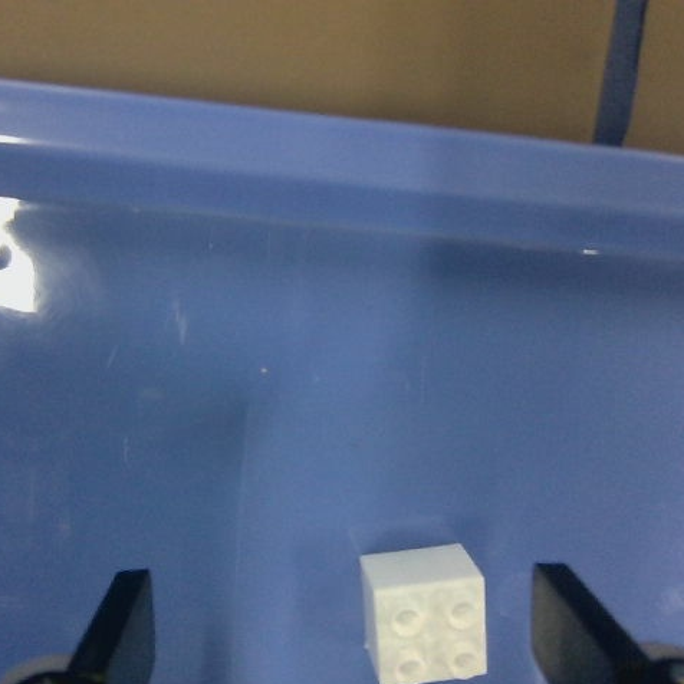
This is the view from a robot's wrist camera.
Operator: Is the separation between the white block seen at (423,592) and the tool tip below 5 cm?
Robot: yep
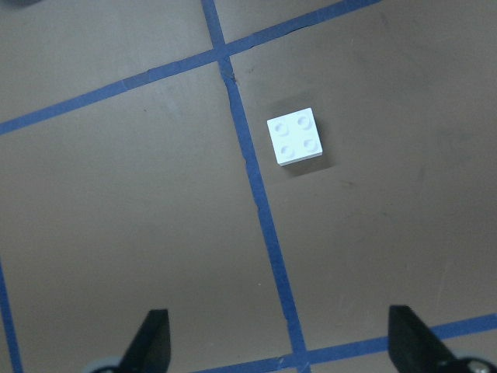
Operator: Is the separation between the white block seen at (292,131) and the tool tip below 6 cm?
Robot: nope
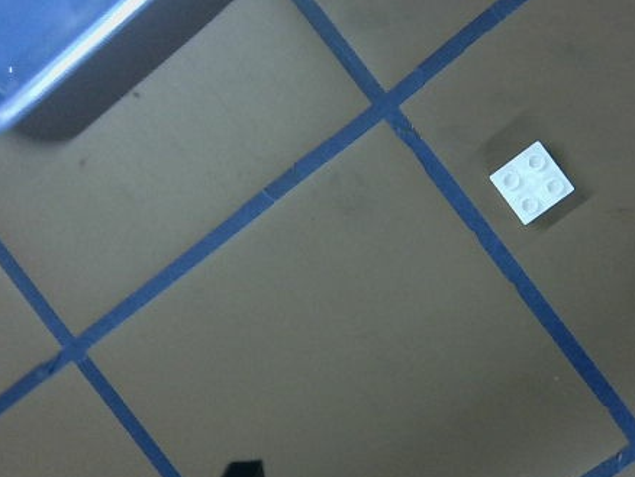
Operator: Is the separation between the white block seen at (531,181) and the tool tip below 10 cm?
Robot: nope
